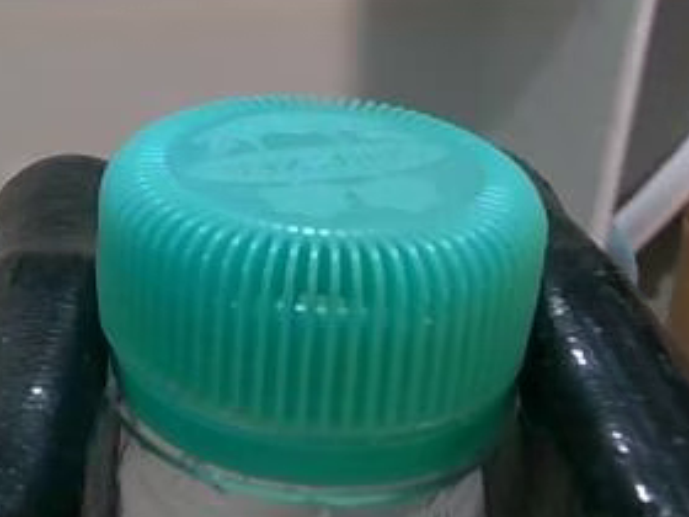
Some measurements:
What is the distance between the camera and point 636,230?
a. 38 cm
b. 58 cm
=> b
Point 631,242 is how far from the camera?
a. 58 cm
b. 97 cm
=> a
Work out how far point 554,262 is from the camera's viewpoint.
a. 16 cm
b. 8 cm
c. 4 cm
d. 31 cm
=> b
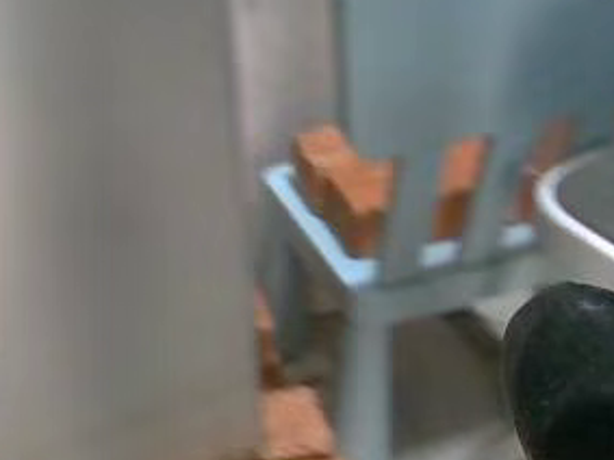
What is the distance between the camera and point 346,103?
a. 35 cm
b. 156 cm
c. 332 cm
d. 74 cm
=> d
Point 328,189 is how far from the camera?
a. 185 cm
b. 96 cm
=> b
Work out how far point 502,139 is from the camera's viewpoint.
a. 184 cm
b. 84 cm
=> b
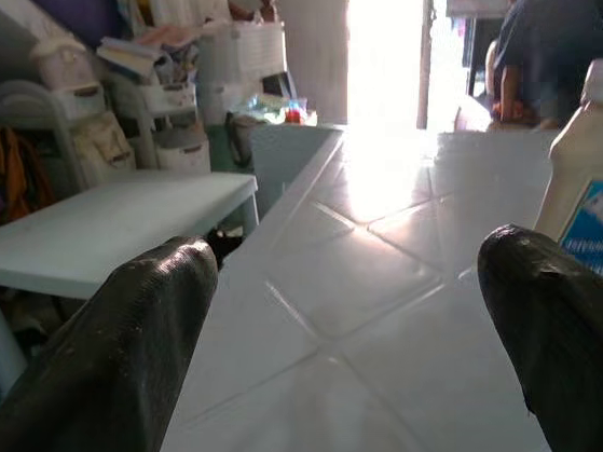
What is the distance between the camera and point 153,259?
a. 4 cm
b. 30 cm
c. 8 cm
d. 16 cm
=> c
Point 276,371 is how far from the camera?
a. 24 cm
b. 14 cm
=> a
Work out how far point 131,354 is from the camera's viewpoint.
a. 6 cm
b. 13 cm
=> a
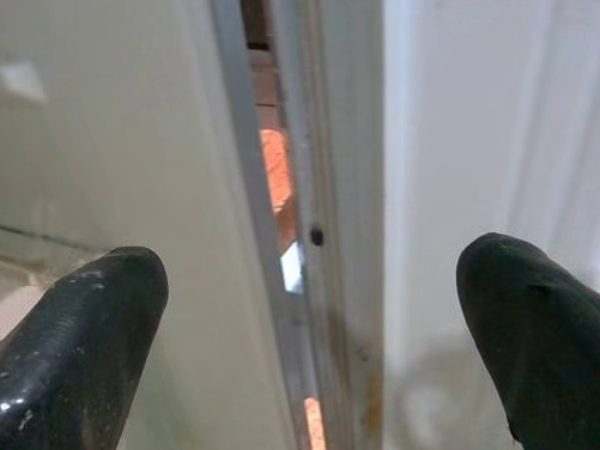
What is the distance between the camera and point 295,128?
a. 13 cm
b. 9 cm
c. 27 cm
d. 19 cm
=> d
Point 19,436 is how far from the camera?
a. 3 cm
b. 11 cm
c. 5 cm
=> c
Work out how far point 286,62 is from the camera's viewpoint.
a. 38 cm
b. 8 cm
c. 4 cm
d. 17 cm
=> d
